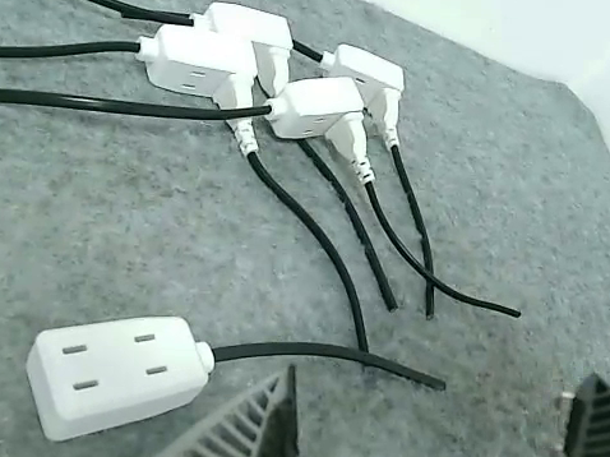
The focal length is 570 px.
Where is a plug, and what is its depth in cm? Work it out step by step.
Location: (98, 377)
Edge pixels: (108, 322), (134, 421)
Apparent size = sqrt((134 - 108)^2 + (421 - 322)^2) = 102 px
True size: about 3.3 cm
Distance = focal length * true size / apparent size = 570 * 3.3 / 102 = 18.4 cm
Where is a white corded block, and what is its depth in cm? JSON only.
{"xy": [266, 29], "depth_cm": 32.3}
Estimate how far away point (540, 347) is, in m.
0.367
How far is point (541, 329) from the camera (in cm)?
38.0
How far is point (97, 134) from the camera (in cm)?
25.5
